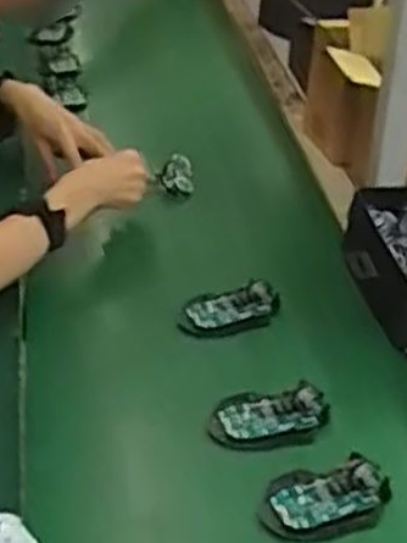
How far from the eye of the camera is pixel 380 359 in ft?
3.126

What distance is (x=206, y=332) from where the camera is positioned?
0.986 m

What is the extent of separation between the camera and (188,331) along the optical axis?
3.229 ft

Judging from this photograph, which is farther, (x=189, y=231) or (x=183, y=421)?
(x=189, y=231)

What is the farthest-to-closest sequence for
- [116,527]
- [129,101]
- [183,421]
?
[129,101]
[183,421]
[116,527]

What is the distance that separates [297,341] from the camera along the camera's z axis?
3.202ft

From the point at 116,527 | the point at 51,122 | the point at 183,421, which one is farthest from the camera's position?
the point at 51,122

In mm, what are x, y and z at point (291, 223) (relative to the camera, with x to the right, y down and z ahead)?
(141, -76, 1481)

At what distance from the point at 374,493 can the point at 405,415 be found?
134 mm

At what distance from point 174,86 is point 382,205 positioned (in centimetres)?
58.6

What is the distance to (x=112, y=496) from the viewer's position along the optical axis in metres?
0.797

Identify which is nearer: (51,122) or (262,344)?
(262,344)

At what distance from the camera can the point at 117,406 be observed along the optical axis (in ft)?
2.884

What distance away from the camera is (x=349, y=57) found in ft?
3.656

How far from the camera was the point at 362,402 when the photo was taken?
0.925 m

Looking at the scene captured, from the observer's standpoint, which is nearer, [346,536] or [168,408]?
[346,536]

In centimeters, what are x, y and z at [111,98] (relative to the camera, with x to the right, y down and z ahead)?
(-14.7, -27.6, 149.1)

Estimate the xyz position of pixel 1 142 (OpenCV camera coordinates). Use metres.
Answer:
(-0.272, -0.174, 1.267)

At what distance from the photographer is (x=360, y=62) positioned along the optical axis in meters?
1.116

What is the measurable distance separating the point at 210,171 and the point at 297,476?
29.41 inches

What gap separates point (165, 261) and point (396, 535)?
22.21 inches

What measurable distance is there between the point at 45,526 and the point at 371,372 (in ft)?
1.190

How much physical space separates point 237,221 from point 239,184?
0.260ft
